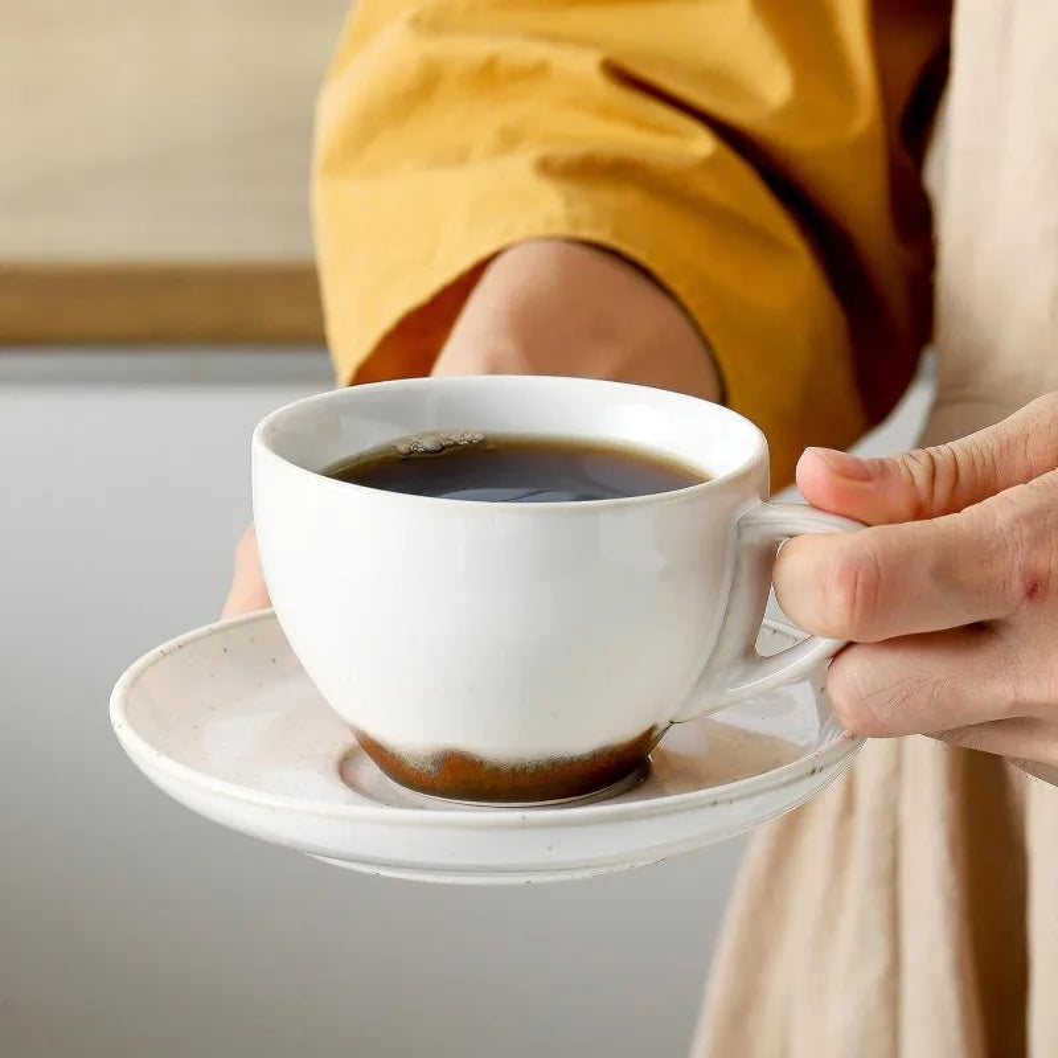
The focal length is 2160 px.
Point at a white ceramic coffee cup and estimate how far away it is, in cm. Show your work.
Position in the image: (523, 582)
Endpoints: (263, 566), (840, 646)
Apparent span = √((840 − 263)² + (646 − 566)²) = 583 px
Actual span ≈ 11.1 cm
Distance from the camera = focal length × actual span / apparent span = 2160 × 11.1 / 583 = 41.1 cm
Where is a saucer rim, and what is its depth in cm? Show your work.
Position in the image: (438, 813)
Endpoints: (115, 734), (856, 750)
Apparent span = √((856 − 115)² + (750 − 734)²) = 741 px
Actual span ≈ 13.6 cm
Distance from the camera = focal length × actual span / apparent span = 2160 × 13.6 / 741 = 39.6 cm
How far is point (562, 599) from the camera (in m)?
0.400
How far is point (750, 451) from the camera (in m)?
0.428
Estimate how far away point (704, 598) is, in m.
0.418
